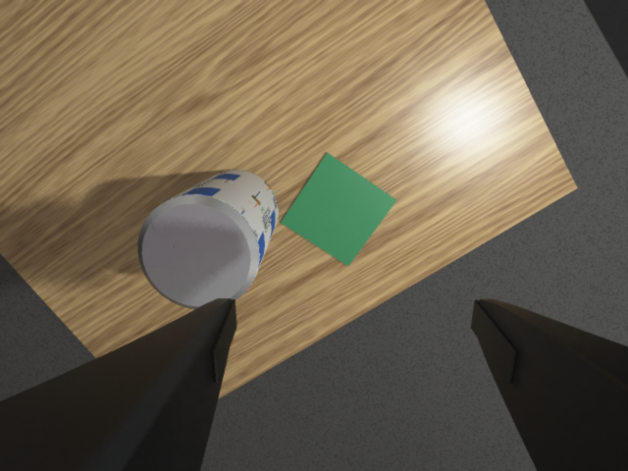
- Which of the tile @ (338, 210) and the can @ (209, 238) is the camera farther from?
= tile
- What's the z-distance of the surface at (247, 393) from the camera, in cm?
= 38.4
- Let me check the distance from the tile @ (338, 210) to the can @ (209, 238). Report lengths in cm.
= 14.0
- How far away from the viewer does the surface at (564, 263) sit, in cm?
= 34.6
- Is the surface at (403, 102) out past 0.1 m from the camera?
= Yes.
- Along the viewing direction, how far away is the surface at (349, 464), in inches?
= 16.0
